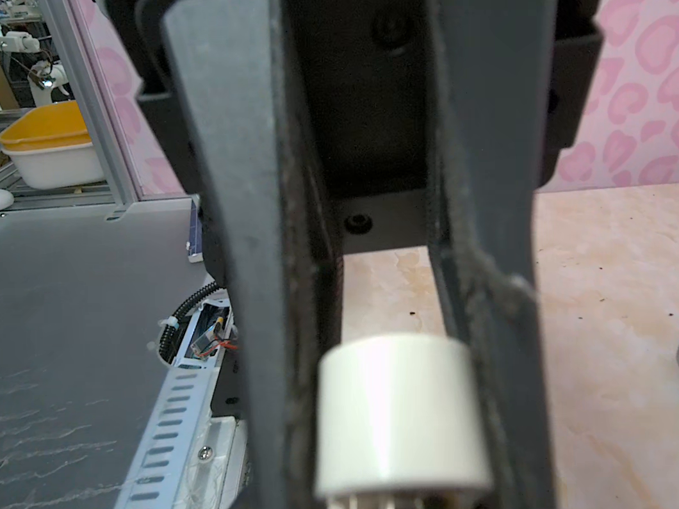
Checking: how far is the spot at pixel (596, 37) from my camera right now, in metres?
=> I'd say 0.086 m.
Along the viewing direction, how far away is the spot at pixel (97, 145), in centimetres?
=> The spot at pixel (97, 145) sits about 63.8 cm away.
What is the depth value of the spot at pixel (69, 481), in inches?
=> Depth: 12.3 in.
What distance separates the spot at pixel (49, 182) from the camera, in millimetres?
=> 719 mm or so.
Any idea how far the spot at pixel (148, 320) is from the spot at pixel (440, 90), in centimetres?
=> Just about 44.6 cm.
